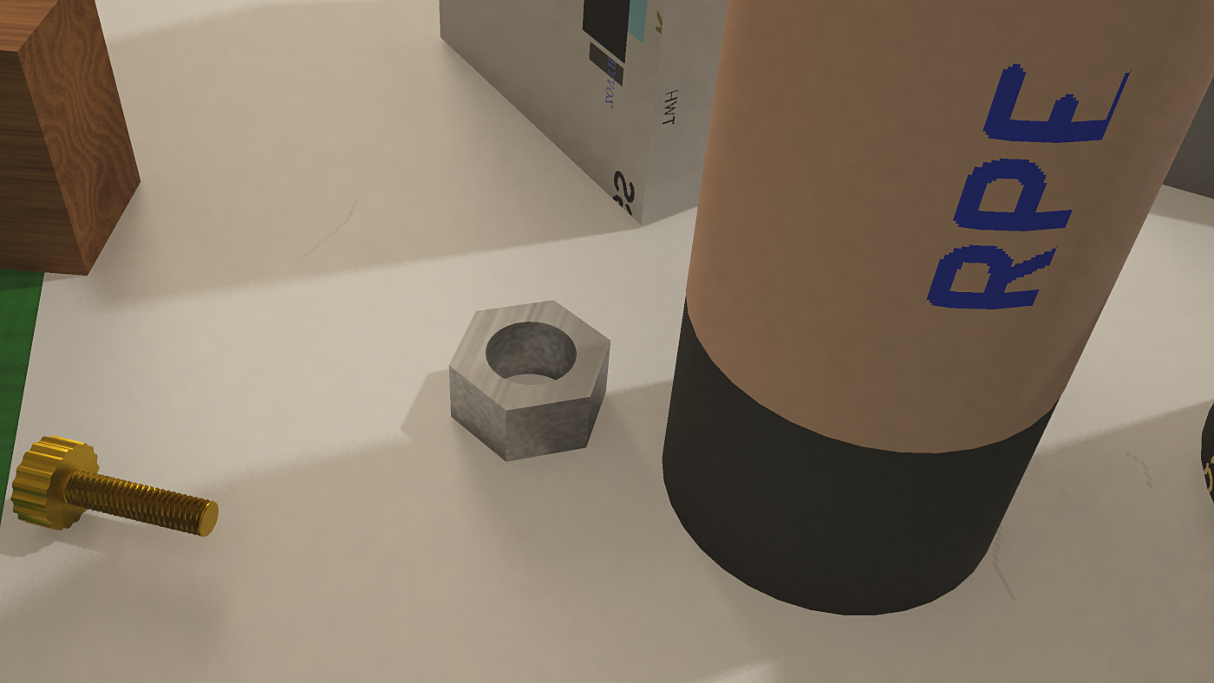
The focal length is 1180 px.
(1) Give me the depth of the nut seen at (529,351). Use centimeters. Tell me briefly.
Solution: Approximately 22.2 centimetres.
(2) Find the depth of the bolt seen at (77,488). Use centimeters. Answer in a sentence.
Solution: The depth is 18.7 centimetres.
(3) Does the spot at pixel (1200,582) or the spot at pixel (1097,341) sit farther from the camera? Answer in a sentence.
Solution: I think the spot at pixel (1097,341).
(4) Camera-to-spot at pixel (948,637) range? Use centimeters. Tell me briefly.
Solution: Close to 18.9 centimetres.
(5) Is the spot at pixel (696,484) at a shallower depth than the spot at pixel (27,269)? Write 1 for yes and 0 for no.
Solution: 1
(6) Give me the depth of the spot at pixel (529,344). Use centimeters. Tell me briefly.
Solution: About 22.0 centimetres.
